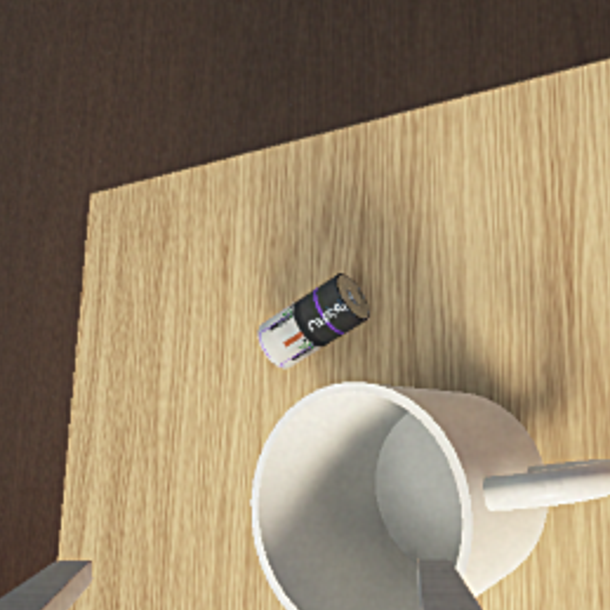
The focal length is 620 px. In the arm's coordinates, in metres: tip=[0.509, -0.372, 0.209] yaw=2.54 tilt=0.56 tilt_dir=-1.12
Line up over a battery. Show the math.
Battery: pixel (314, 321)
Going straight down, the gripper lands at: (495, 492)
Error right in the picture ≈ -0.077 m
Error up in the picture ≈ 0.075 m
Picture right, in the arm's axes = (cos(yaw), sin(yaw)) = (cos(2.54), sin(2.54)) = (-0.824, 0.566)
Picture up, in the arm's axes = (-sin(yaw), cos(yaw)) = (-0.566, -0.824)
Move = error right × picture right + error up × picture up = -0.077 × (-0.824, 0.566) + 0.075 × (-0.566, -0.824) = (0.021, -0.105) m
Target = tip + move = (0.509, -0.372) + (0.021, -0.105) = (0.530, -0.477) m
Distance to move = √(0.021² + (-0.105)²) = 0.107 m
Lined up before moving (within 0.02 m)? 0.107 ≥ 0.02, so no
